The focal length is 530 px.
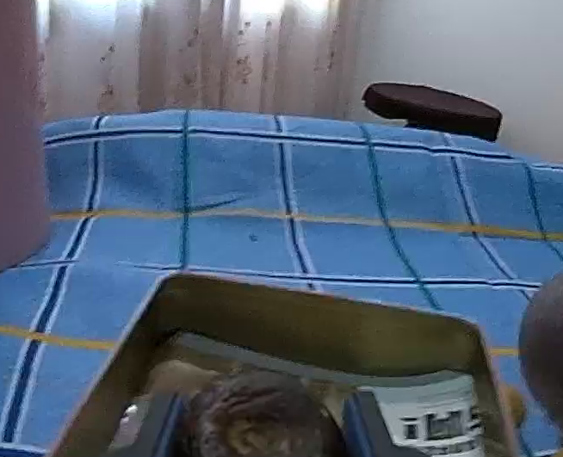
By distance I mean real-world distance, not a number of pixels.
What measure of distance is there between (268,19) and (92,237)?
1.651 metres

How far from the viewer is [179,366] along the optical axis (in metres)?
0.237

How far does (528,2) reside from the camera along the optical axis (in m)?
2.167

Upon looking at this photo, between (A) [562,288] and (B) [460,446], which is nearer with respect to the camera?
(A) [562,288]

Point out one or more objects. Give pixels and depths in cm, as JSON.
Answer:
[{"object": "open gold tin box", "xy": [304, 304], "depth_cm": 23.4}]

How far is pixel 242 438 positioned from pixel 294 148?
0.354 meters

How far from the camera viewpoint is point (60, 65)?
1080 millimetres

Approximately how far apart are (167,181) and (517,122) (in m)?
2.384

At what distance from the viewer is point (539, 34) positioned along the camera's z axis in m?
2.201

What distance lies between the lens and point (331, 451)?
99 millimetres

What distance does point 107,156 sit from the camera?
0.415 metres

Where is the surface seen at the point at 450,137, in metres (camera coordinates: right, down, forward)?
(0.159, -0.088, 0.475)

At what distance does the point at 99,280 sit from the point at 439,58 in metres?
2.481

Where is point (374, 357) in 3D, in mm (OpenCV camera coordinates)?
(44, 61, 242)

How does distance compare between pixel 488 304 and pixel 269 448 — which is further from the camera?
pixel 488 304

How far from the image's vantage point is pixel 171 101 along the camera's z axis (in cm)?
140.6

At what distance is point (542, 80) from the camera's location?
2260mm

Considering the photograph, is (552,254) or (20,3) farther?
(552,254)
